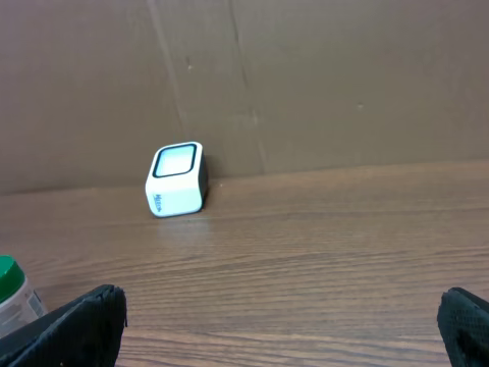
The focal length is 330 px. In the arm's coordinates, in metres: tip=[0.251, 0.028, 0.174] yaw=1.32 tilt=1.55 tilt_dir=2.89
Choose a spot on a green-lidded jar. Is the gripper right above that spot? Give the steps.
Green-lidded jar: at (3, 305)
Going straight down, the gripper lands: below the picture
Offset right in the picture ≈ -0.298 m
Offset up in the picture ≈ 0.162 m
Picture right, in the arm's axes = (cos(yaw), sin(yaw)) = (cos(1.32), sin(1.32)) = (0.248, 0.969)
Picture up, in the arm's axes = (-sin(yaw), cos(yaw)) = (-0.969, 0.248)
Move = offset right · picture right + offset up · picture up = -0.298 · (0.248, 0.969) + 0.162 · (-0.969, 0.248) = (-0.231, -0.249) m
Target = tip + move = (0.251, 0.028) + (-0.231, -0.249) = (0.020, -0.221) m
Length of the move = √((-0.231)² + (-0.249)²) = 0.340 m
Lined up (within 0.02 m)? 0.340 ≥ 0.02, so no
